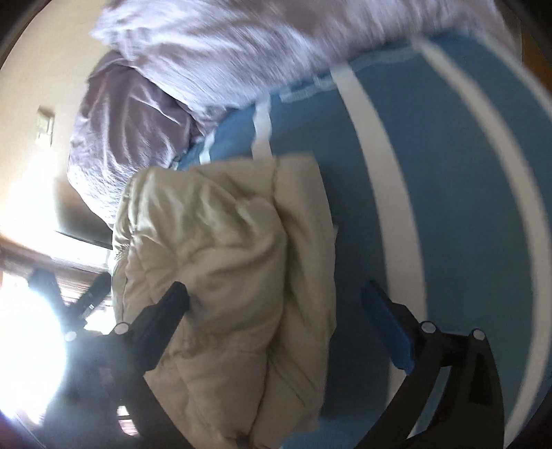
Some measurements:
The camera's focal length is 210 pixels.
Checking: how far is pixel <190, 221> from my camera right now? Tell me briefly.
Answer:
Approximately 14.1 cm.
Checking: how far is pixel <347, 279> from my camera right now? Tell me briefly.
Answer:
Approximately 16.2 cm.
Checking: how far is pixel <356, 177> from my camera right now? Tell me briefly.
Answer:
Approximately 17.9 cm.
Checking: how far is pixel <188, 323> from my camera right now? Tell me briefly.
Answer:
Approximately 10.8 cm.
